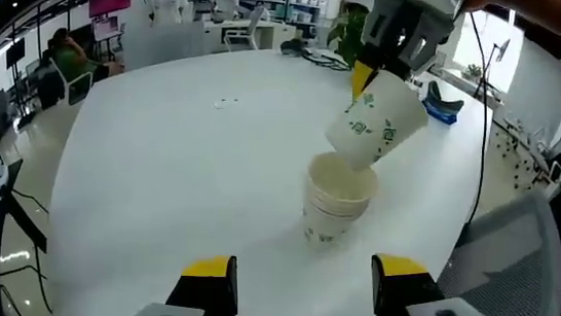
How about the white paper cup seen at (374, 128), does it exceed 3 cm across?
yes
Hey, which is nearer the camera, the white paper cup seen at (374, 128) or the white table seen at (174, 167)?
the white paper cup
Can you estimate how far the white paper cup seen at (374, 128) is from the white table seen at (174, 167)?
33.1 cm
